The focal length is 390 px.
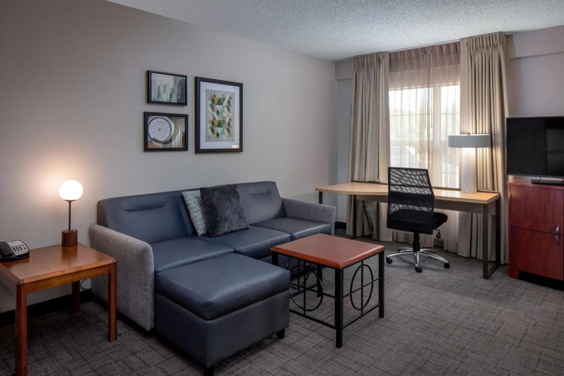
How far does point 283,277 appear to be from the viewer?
8.24 feet

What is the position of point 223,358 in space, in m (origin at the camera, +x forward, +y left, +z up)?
(2.17, 0.33, -0.95)

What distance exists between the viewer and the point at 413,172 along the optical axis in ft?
12.8

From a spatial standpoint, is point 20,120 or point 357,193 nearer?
point 20,120

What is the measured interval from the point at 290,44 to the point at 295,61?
1.27 feet

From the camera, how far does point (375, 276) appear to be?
12.4ft

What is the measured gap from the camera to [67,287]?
10.00 feet

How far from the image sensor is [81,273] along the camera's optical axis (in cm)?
237

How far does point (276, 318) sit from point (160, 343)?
755 mm

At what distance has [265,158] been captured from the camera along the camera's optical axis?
4570mm

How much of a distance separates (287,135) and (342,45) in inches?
48.1

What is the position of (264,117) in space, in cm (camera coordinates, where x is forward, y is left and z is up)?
(451, 21, 82)

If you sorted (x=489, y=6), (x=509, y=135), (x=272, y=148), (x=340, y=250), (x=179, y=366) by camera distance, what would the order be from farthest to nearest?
1. (x=272, y=148)
2. (x=509, y=135)
3. (x=489, y=6)
4. (x=340, y=250)
5. (x=179, y=366)

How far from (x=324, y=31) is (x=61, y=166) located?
2.73 meters

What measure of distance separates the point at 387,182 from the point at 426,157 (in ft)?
1.94

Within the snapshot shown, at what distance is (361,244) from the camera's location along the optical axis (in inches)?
113

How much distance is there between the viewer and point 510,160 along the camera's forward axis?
3818mm

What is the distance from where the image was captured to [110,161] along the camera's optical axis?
321 centimetres

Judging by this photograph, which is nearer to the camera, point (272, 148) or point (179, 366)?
point (179, 366)

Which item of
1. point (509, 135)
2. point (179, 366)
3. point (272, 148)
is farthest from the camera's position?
point (272, 148)

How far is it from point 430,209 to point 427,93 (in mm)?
1566

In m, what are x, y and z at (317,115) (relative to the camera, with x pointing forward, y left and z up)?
(5.26, -0.48, 0.98)

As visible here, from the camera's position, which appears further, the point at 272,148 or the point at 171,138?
the point at 272,148
